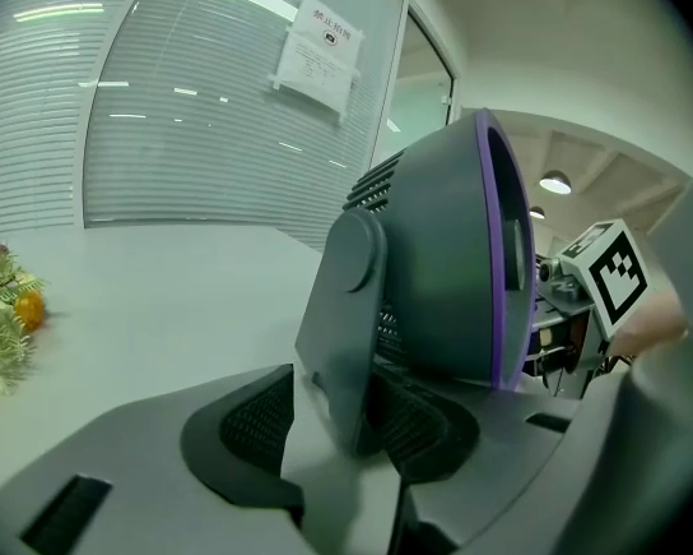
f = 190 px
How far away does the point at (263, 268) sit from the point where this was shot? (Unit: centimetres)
About 30.5 centimetres.
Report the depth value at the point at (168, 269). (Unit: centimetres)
I'd estimate 21.5 centimetres.
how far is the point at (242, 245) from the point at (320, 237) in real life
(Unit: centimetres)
About 52.1 centimetres.
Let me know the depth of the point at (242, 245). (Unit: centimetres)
About 39.2 centimetres from the camera.
